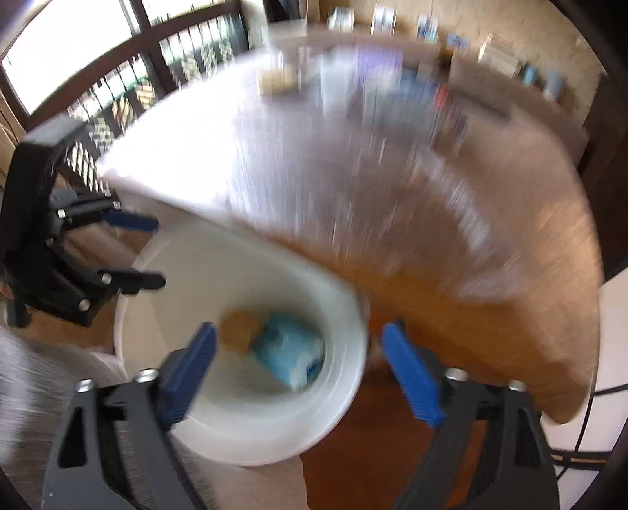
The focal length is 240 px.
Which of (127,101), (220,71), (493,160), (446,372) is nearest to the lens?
(446,372)

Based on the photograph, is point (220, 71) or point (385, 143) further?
point (220, 71)

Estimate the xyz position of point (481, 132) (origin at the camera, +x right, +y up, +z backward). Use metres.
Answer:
(0.206, 0.151, -0.189)

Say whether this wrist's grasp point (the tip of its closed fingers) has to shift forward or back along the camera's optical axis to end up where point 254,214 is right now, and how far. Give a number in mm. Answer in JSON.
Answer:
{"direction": "forward", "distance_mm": 40}

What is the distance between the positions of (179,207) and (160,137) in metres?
0.157

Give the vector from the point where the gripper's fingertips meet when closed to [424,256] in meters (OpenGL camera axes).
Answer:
(0.074, 0.041, -0.005)

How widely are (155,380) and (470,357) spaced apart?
156 mm

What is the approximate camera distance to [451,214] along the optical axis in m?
0.144

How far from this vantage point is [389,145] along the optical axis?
0.183 m

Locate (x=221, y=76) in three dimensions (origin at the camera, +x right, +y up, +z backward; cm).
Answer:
(-15.5, 35.9, -34.1)

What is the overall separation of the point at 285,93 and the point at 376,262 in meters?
0.252

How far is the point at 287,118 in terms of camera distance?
0.221 m

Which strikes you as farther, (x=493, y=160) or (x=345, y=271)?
(x=493, y=160)

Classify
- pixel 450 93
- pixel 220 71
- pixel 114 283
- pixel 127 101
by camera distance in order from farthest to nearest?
pixel 127 101, pixel 220 71, pixel 450 93, pixel 114 283

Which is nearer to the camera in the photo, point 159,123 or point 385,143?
point 385,143

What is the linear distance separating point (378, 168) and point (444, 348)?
136mm

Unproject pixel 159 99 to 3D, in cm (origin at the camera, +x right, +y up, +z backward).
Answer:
(-78.0, 89.7, -92.2)

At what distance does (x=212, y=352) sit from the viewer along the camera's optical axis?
0.094m

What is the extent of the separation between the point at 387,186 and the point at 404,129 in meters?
0.088

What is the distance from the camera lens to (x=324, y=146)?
0.622ft

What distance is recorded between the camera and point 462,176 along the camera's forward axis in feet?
0.520

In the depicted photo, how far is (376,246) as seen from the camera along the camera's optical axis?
0.465ft

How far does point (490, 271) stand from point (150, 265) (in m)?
0.316

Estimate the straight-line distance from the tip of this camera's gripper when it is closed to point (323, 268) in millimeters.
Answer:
38

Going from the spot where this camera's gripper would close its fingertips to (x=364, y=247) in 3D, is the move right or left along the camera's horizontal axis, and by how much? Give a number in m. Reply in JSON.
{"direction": "right", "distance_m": 0.037}

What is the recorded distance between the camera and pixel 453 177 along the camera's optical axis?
0.159m

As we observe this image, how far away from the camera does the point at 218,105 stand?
0.265 metres
